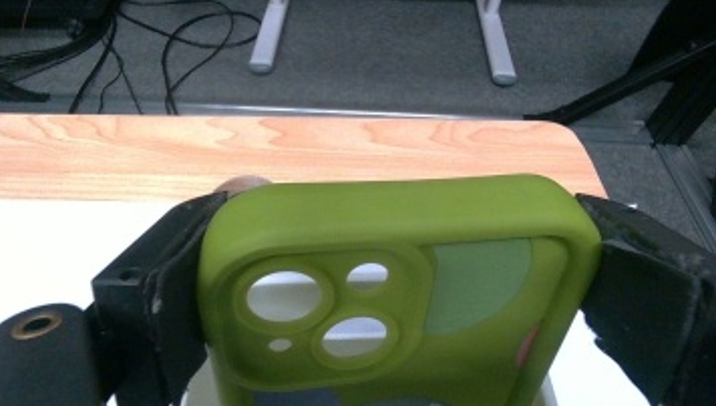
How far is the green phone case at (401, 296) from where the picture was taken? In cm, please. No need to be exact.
approx. 8 cm
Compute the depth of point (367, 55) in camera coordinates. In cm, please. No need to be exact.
approx. 144 cm
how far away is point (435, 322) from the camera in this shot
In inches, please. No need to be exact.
approx. 3 in
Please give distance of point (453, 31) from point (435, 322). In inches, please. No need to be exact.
approx. 64 in
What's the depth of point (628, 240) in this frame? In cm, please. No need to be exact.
approx. 8 cm
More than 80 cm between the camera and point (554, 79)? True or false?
true
